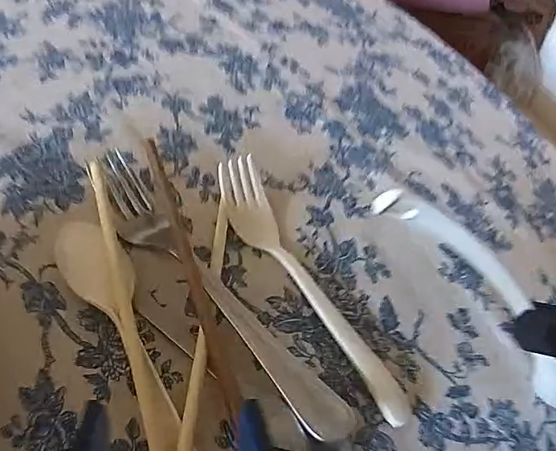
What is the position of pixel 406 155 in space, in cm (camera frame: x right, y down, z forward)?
(8.9, -4.9, 33.2)

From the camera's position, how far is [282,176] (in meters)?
0.285

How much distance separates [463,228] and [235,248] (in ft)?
0.489

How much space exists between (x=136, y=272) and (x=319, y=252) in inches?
3.66

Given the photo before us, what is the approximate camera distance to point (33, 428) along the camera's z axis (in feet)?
0.525

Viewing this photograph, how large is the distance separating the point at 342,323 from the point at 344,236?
0.060 meters

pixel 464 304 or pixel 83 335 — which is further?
pixel 464 304

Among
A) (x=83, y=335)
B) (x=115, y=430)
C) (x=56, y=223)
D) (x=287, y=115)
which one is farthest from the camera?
(x=287, y=115)

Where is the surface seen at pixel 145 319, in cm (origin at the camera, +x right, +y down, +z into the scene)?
(-5.6, 4.0, 20.4)

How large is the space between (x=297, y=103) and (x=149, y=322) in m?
0.200

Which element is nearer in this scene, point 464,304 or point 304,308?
point 304,308

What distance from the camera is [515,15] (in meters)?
1.447

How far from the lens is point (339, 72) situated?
1.266ft

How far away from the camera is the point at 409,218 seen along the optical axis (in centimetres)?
29.0

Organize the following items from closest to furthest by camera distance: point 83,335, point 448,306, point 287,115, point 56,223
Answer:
point 83,335 → point 56,223 → point 448,306 → point 287,115

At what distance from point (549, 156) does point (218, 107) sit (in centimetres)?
30.2

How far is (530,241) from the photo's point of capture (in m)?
0.312

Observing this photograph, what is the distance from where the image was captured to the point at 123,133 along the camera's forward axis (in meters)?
0.280

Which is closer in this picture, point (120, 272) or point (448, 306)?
point (120, 272)

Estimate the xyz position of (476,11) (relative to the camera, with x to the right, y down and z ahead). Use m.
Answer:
(0.502, -0.524, 1.060)

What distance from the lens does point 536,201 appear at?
34.7 centimetres

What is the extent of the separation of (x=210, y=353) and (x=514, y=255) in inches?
8.38

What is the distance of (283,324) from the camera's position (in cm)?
22.1
